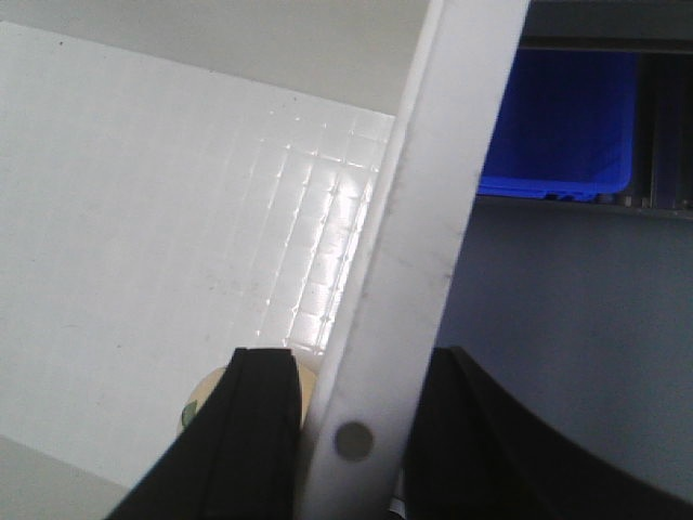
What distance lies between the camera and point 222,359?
0.333 m

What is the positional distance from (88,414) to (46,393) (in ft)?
0.111

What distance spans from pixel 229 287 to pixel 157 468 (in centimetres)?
25.2

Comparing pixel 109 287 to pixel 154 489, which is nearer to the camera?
pixel 154 489

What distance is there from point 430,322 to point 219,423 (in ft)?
0.119

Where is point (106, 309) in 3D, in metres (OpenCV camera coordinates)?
(-0.150, 0.042, 0.338)

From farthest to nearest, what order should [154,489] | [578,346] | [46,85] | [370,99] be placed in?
[578,346] → [46,85] → [370,99] → [154,489]

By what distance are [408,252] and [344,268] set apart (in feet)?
0.796

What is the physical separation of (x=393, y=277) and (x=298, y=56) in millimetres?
223

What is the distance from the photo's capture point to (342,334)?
81 mm

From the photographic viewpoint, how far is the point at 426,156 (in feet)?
0.275

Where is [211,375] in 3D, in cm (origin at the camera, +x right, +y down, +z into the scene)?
(-7.9, 7.8, 31.4)

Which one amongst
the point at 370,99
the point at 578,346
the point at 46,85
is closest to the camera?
the point at 370,99

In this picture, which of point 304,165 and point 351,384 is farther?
point 304,165

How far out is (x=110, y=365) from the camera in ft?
1.095

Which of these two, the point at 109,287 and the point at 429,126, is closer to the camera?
the point at 429,126

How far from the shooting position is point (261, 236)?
31.7 centimetres

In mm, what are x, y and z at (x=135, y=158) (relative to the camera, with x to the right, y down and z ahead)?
(-134, -53, 342)

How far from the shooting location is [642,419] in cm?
104.8

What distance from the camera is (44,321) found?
350 mm

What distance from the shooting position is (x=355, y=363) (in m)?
0.079

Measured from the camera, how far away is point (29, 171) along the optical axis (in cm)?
36.5

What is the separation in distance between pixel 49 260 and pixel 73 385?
3.27 inches
